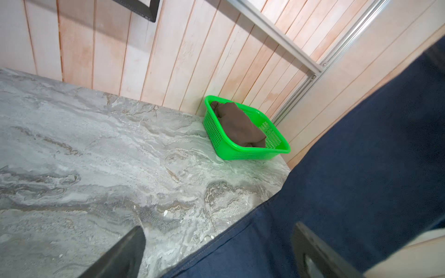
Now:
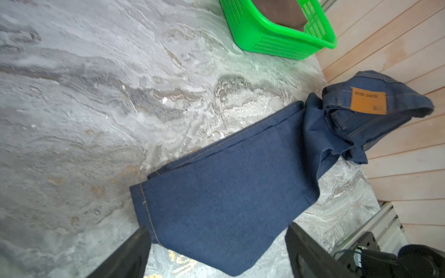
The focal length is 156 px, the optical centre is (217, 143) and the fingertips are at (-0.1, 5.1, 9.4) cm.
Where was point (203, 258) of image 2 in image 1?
out of view
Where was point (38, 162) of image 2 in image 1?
out of view
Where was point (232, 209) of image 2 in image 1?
out of view
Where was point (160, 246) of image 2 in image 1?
out of view
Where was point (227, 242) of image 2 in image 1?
out of view
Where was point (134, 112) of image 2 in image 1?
[140, 228]
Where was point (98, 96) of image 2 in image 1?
[114, 218]
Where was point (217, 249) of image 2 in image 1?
out of view
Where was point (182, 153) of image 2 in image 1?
[178, 262]
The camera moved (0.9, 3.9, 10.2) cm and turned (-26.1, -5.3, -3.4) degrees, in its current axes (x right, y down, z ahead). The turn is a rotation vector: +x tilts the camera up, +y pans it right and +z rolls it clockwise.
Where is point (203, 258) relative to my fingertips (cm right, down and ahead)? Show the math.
Same point in image 1: out of view, so can't triangulate
Depth ≈ 21.2 cm
Right of the camera ≈ -1.9 cm
Down from the camera ≈ 14.6 cm
From the fingertips = (right, down, depth) - fingertips = (-1.9, 14.6, 21.2) - (-0.1, 5.1, 9.4) = (-1.8, 9.5, 11.8) cm
If I closed now, would that point be between the fingertips? no
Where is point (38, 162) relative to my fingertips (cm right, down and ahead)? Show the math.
Same point in image 1: out of view, so can't triangulate
Depth ≈ 17.5 cm
Right of the camera ≈ -20.2 cm
Down from the camera ≈ 2.0 cm
From the fingertips = (right, down, depth) - fingertips = (-20.2, 2.0, 17.5) - (-0.1, 5.1, 9.4) = (-20.1, -3.1, 8.1) cm
If I closed now, would that point be between the fingertips? no
